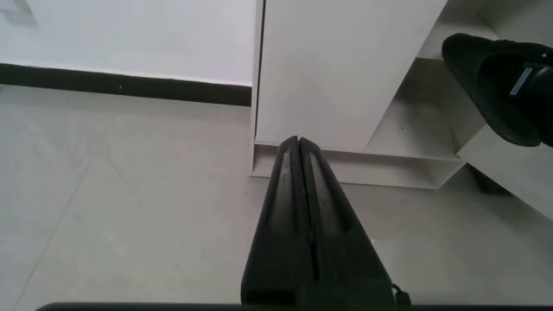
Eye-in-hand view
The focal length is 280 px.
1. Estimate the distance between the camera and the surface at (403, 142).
70.3 cm
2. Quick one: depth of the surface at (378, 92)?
53.5 cm
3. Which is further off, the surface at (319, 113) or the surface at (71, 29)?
the surface at (71, 29)
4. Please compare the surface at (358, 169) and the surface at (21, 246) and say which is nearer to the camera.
the surface at (21, 246)
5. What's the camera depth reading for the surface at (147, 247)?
62.2 cm
